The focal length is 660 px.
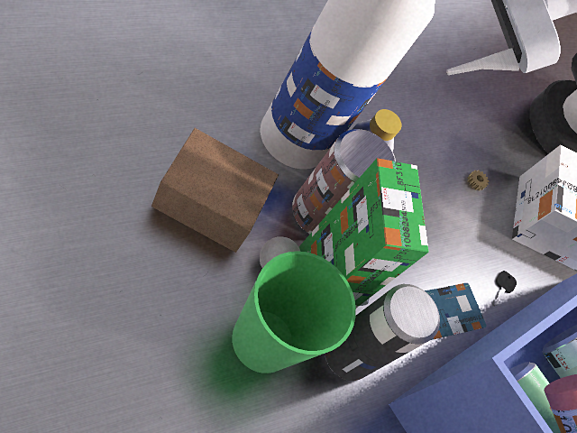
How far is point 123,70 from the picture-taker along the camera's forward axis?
734 mm

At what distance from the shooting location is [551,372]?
0.748 meters

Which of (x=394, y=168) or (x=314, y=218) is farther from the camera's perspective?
(x=314, y=218)

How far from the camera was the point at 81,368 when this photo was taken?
573 mm

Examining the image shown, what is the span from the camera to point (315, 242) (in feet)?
2.188

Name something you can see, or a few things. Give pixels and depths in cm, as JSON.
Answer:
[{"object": "box", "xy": [215, 190], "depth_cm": 64.3}, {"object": "can", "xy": [386, 332], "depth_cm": 55.7}, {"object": "cup", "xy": [294, 313], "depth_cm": 64.2}, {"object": "key", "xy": [504, 285], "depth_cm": 78.0}]

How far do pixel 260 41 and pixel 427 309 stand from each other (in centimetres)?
42.4

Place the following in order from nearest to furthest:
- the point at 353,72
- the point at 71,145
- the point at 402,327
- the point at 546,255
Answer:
the point at 402,327, the point at 353,72, the point at 71,145, the point at 546,255

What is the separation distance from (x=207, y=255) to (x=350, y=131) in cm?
18.8

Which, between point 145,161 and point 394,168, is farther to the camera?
point 145,161

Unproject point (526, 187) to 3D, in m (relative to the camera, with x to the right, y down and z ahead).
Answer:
(0.299, -0.037, 0.846)

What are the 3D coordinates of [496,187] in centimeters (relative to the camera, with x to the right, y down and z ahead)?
(26.4, -3.7, 85.5)

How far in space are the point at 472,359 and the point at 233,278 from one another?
23.8 centimetres

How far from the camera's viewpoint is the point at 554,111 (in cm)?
90.9

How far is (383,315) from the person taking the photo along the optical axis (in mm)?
555

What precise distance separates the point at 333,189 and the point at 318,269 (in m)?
0.096

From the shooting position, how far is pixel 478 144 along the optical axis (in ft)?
2.885

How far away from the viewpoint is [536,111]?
0.922 metres
